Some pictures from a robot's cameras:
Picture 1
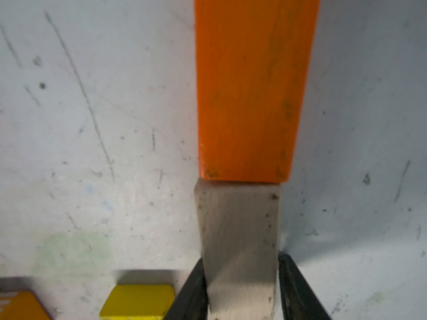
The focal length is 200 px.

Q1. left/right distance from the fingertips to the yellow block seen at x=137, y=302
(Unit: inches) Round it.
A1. 2 inches left.

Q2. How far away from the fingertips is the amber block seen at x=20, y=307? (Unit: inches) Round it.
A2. 4 inches.

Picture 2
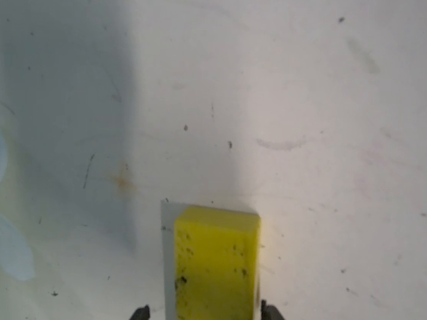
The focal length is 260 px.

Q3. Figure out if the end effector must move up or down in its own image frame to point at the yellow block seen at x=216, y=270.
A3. Up.

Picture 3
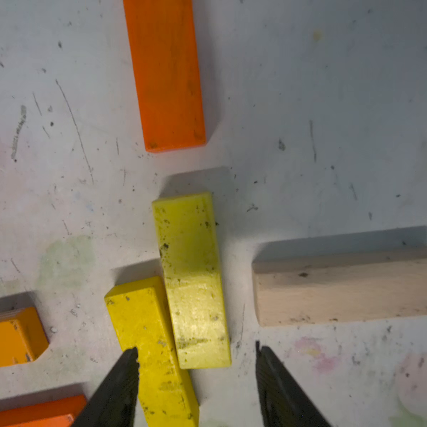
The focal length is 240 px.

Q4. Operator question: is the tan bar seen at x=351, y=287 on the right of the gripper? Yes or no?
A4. Yes.

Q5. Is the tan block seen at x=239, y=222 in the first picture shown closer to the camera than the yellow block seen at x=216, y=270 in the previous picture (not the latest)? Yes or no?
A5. Yes.

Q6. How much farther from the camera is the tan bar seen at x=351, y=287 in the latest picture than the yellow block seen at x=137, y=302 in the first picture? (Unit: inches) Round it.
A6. 1 inch.

